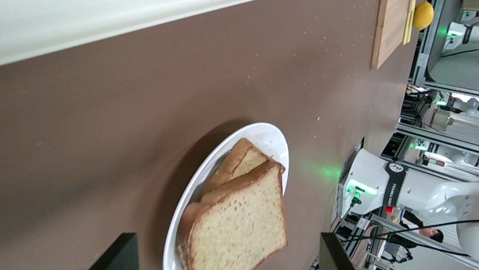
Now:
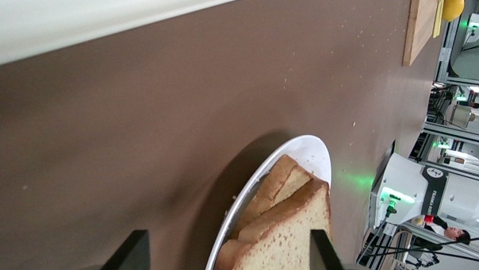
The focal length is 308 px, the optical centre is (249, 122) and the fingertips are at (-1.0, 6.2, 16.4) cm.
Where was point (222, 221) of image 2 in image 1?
[186, 186]
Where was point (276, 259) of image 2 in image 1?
[231, 220]
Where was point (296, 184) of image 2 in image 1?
[253, 163]
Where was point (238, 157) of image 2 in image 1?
[204, 138]
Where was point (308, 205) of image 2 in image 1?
[262, 180]
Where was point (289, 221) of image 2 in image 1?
[243, 191]
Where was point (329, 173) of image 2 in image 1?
[286, 158]
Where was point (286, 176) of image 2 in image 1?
[243, 155]
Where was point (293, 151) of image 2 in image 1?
[252, 135]
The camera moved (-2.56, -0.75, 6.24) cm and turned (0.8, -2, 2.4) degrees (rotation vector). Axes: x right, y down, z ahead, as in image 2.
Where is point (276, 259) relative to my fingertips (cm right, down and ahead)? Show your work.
Same point in image 1: (231, 220)
Lens distortion: small
Corrected for the turn = (231, 220) rotated by (-0.8, 2, -2.4) degrees = (246, 225)
Disparity in y = 225 − 259 = -34 px
Pixels from centre = 225 − 122 = 103 px
Depth = (focal length × move down − pixels from centre × move ahead) / disparity = (308 × (-0.75) − 103 × 6.24) / (-34) = (-231 − 642.72) / (-34) = -873.72 / (-34) = 25.7 cm
Right of the camera = (x − centre x) × depth / focal length = (276 − 249) × 25.7 / 308 = 2.3 cm
Down from the camera = (y − centre y) × depth / focal length = (259 − 122) × 25.7 / 308 = 11.4 cm
Offset = (right, down, depth) − fingertips = (2.3, 11.4, 25.7) − (-1.0, 6.2, 16.4) = (3.3, 5.2, 9.3) cm
Is that point where the fingertips would close? no
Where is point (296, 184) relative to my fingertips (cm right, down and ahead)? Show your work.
Same point in image 1: (253, 163)
Lens distortion: small
Corrected for the turn = (253, 163) rotated by (-0.8, 2, -2.4) degrees = (266, 167)
Disparity in x = 266 − 296 = -30 px
Pixels from centre = 266 − 249 = 17 px
Depth = (focal length × move right − pixels from centre × move ahead) / disparity = (308 × (-2.56) − 17 × 6.24) / (-30) = (-788.48 − 106.08) / (-30) = -894.56 / (-30) = 29.8 cm
Right of the camera = (x − centre x) × depth / focal length = (296 − 249) × 29.8 / 308 = 4.5 cm
Down from the camera = (y − centre y) × depth / focal length = (184 − 122) × 29.8 / 308 = 6.0 cm
Offset = (right, down, depth) − fingertips = (4.5, 6.0, 29.8) − (-1.0, 6.2, 16.4) = (5.5, -0.2, 13.4) cm
Is that point where the fingertips would close? no
